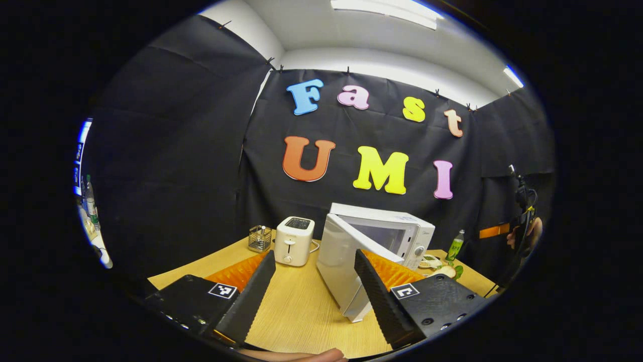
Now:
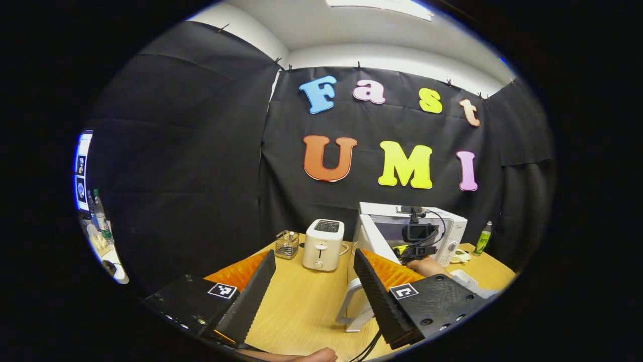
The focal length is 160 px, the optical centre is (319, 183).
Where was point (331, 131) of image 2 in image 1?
[312, 133]
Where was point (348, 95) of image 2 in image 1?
[332, 99]
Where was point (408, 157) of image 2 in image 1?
[384, 162]
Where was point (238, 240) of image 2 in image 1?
[215, 233]
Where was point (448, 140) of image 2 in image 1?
[427, 148]
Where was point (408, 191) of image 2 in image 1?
[381, 195]
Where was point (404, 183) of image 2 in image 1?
[378, 187]
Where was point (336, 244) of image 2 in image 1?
[305, 240]
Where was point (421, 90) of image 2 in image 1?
[406, 99]
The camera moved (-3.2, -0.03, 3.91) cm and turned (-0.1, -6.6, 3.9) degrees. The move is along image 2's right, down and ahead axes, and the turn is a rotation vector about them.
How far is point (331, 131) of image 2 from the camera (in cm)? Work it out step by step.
Match in image 1: (312, 133)
Lens distortion: too large to triangulate
Depth by eye ≈ 93.7 cm
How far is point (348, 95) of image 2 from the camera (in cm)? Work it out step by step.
Match in image 1: (332, 99)
Lens distortion: too large to triangulate
Depth by eye ≈ 91.9 cm
